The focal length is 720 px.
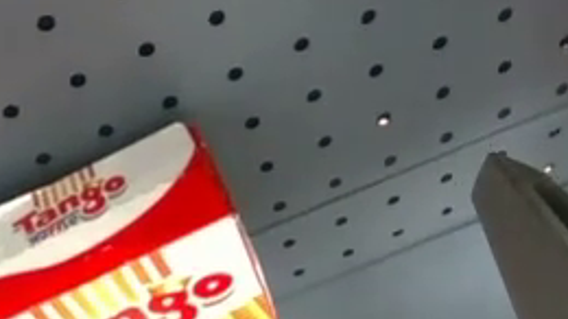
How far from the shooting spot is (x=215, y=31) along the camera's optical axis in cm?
23.8

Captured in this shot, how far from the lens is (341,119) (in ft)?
0.954

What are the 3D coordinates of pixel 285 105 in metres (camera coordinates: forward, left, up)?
(0.274, 0.001, 0.020)

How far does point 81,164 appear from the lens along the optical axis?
0.829 ft

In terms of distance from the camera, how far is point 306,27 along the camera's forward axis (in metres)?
0.254

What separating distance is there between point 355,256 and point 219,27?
158 mm

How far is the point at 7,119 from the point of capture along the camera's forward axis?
22.7 centimetres

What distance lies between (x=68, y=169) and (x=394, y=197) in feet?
0.503

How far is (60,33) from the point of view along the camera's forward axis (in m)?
0.215

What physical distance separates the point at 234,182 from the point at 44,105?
0.089 metres

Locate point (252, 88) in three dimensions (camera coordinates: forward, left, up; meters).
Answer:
(0.262, 0.012, 0.025)

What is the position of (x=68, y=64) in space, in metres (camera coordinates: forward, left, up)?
(0.223, 0.069, 0.031)

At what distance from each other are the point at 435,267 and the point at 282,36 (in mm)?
160

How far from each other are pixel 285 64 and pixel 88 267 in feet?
0.333

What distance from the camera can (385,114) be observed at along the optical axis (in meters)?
0.301

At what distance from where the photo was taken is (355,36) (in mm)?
265

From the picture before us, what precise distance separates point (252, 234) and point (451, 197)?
0.097 meters

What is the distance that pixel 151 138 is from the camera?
0.242 metres
